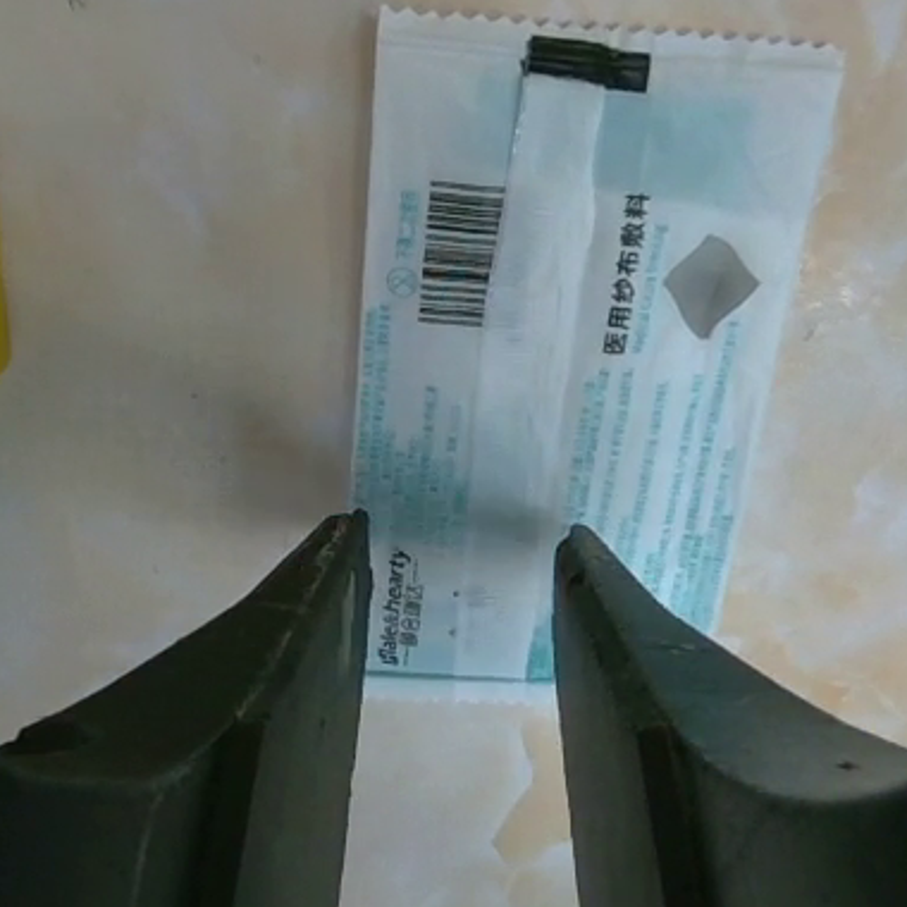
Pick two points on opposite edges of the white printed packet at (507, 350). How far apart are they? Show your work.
Real size: about 5.9 cm
Opposite edges: (364, 340), (771, 371)
Size in the image = sqrt((771 - 364)^2 + (371 - 340)^2) = 408 px
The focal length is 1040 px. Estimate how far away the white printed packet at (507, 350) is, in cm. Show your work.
Distance from the camera = focal length * real size / size in the image = 1040 * 5.9 / 408 = 15.0 cm
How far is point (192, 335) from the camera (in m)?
0.144
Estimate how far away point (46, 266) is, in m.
0.139
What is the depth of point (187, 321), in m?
0.143
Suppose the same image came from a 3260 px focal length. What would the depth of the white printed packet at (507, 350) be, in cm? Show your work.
Distance from the camera = focal length * real size / size in the image = 3260 * 5.9 / 408 = 47.1 cm
